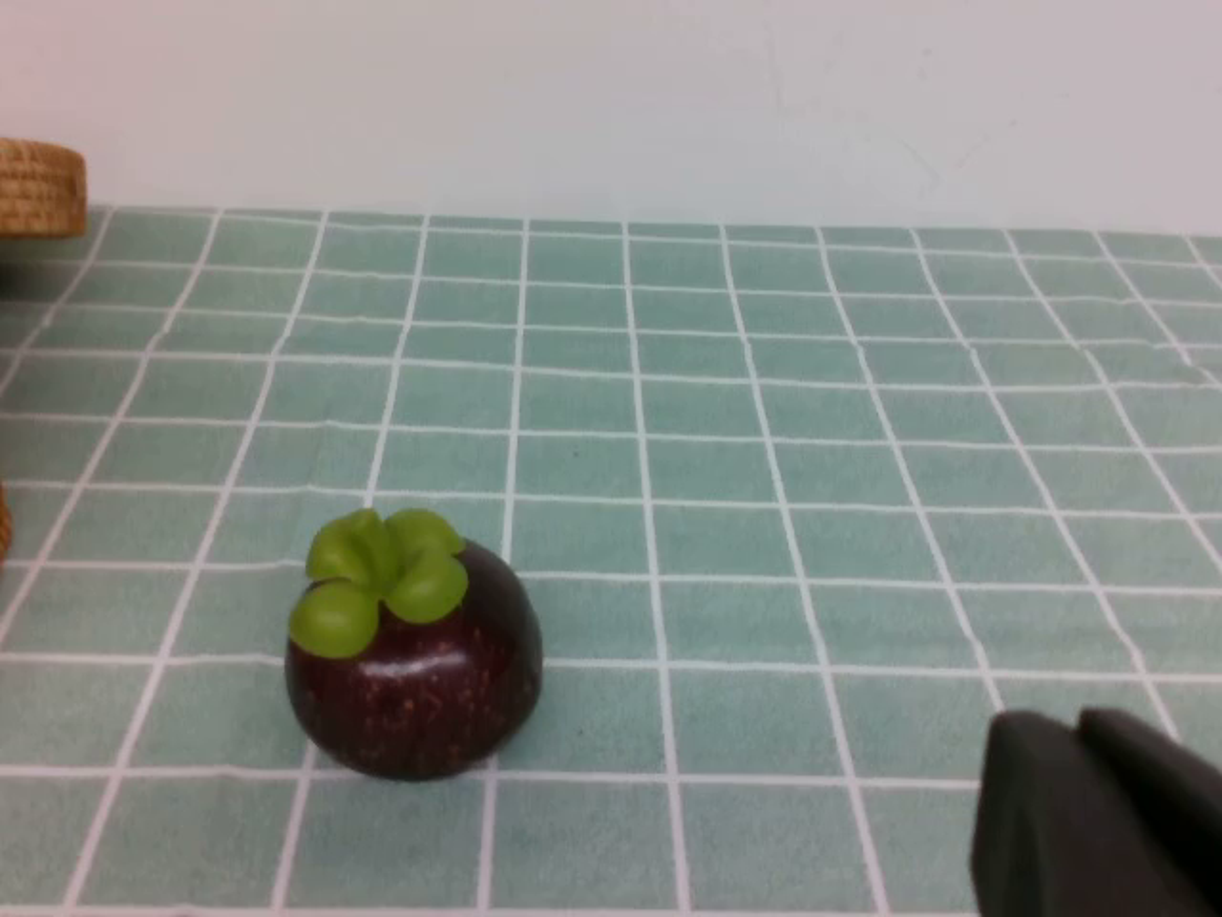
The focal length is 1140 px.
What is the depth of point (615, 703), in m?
0.350
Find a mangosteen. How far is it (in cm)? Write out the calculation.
Location: (396, 686)
Edges: (409, 779), (418, 511)
Apparent span = sqrt((418 - 409)^2 + (779 - 511)^2) = 268 px
Physical span ≈ 7.6 cm
Distance from the camera = focal length * physical span / apparent span = 1140 * 7.6 / 268 = 32.3 cm
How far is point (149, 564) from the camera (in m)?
0.388
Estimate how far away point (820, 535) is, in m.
0.419
